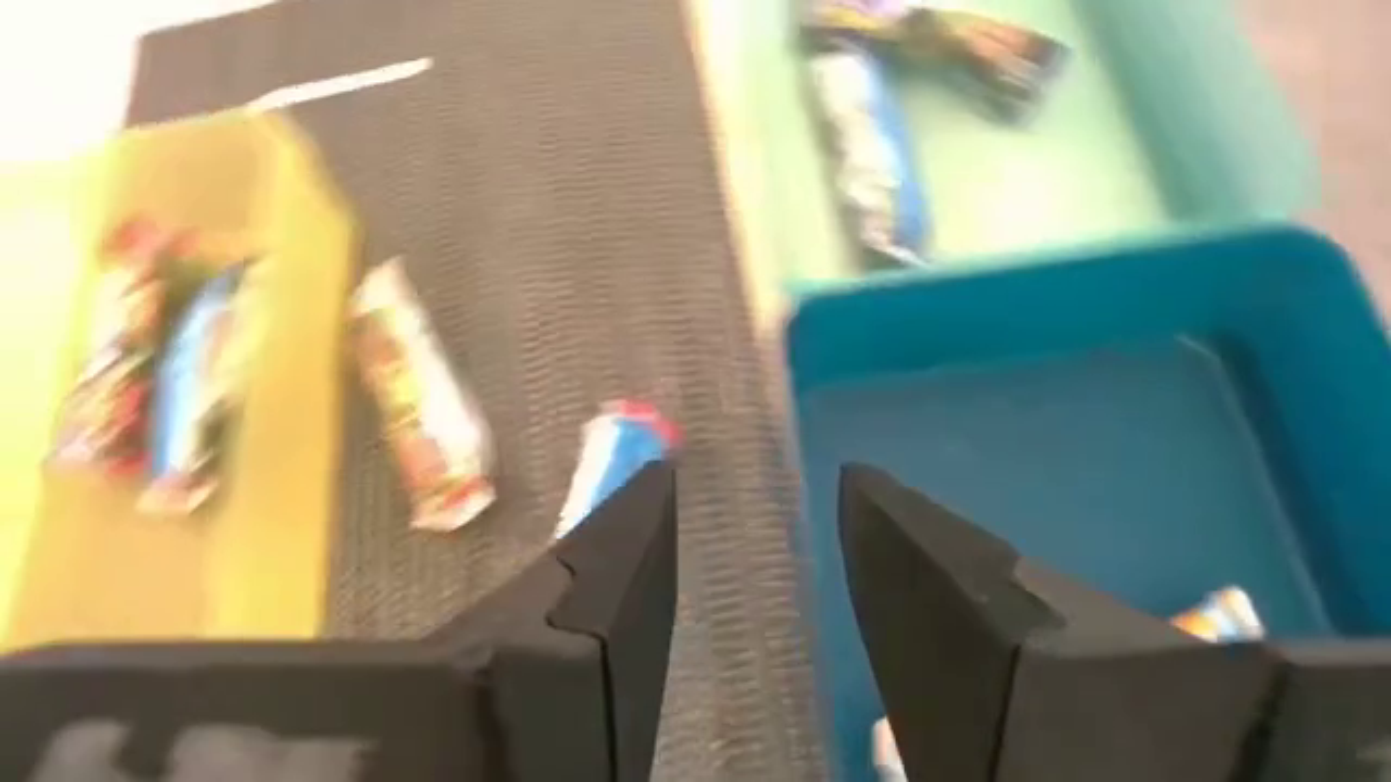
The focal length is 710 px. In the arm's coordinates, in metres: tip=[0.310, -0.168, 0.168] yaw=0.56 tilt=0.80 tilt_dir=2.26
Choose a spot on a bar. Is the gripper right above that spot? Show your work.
Bar: at (1222, 620)
Going straight down, the gripper lands at: (782, 625)
Offset right in the picture: about 0.142 m
Offset up in the picture: about -0.003 m
Picture right, in the arm's axes = (cos(yaw), sin(yaw)) = (cos(0.56), sin(0.56)) = (0.847, 0.531)
Picture up, in the arm's axes = (-sin(yaw), cos(yaw)) = (-0.531, 0.847)
Move = offset right * picture right + offset up * picture up = 0.142 * (0.847, 0.531) + (-0.003) * (-0.531, 0.847) = (0.122, 0.073) m
Target = tip + move = (0.310, -0.168) + (0.122, 0.073) = (0.432, -0.095) m
Length of the move = sqrt(0.122^2 + 0.073^2) = 0.142 m
Lined up (within 0.02 m)? 0.142 >= 0.02, so no
